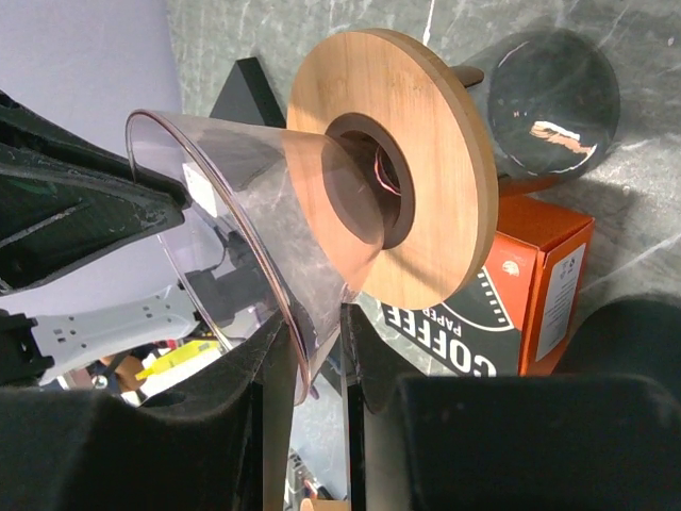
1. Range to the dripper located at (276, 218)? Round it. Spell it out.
Thirteen centimetres.
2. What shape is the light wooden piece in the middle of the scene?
It is a flat, round disc with a circular hole in its center.
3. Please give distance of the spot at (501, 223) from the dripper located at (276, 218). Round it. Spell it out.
Eighteen centimetres.
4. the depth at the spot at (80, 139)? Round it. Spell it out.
Nineteen centimetres.
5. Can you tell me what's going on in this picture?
Black gripper fingers are at a clear, cone-shaped piece in front of a wooden ring, with an orange and black coffee paper filter box and a dark glass vessel on a gray surface nearby.
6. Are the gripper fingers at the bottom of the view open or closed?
They look nearly closed, with their tips close together at the edge of the clear cone.
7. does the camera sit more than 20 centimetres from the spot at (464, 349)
Yes.
